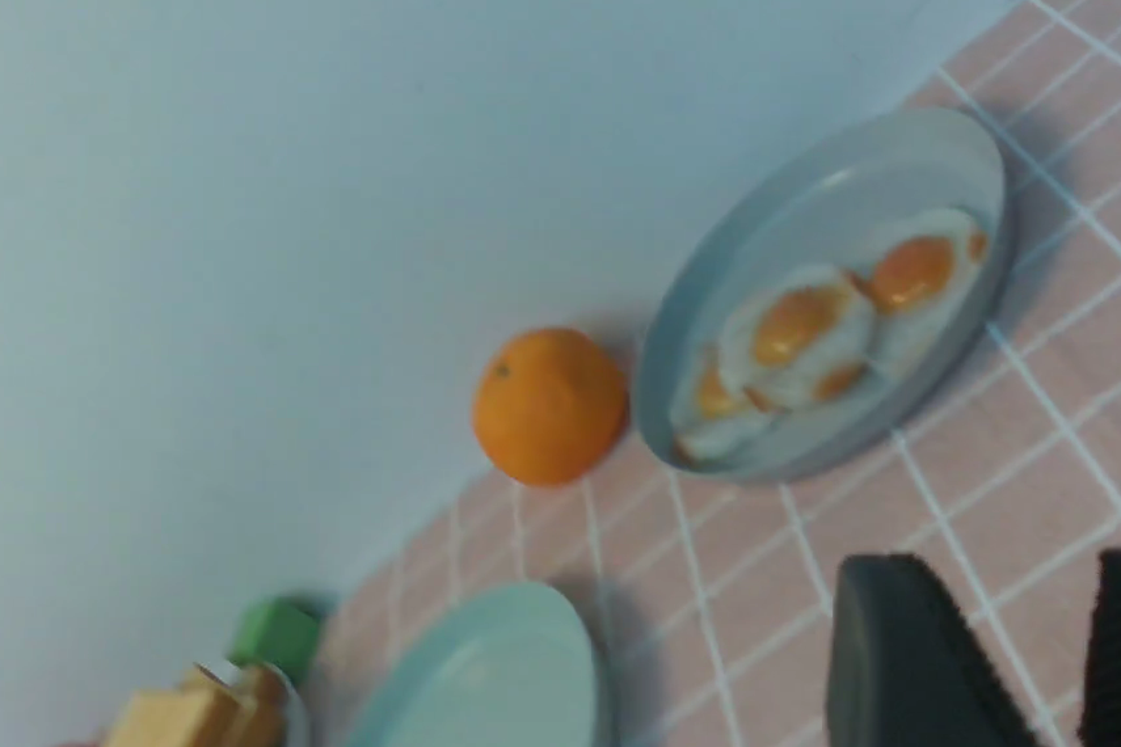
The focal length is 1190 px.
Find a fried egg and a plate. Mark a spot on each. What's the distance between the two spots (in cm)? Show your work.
Fried egg: at (796, 336), depth ≈ 46.8 cm
Plate: at (911, 161), depth ≈ 50.2 cm
Difference in the image plane ≈ 9.3 cm
Depth difference = 50.2 - 46.8 = 3.4 cm
Straight-line distance = sqrt(difference in the image plane^2 + depth difference^2) = sqrt(9.3^2 + 3.4^2) = 9.9 cm
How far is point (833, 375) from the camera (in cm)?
44.6
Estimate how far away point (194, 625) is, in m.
0.712
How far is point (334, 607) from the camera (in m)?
0.703
